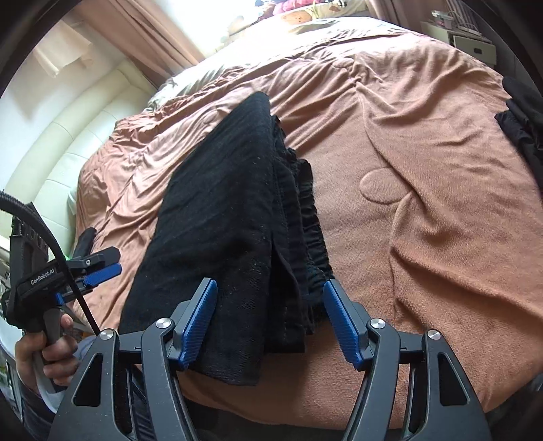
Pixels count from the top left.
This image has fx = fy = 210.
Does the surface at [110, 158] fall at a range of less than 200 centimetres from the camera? yes
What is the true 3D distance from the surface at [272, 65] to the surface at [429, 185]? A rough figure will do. 64 centimetres
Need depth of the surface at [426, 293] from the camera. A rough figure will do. 15 centimetres
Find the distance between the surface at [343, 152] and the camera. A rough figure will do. 27 centimetres
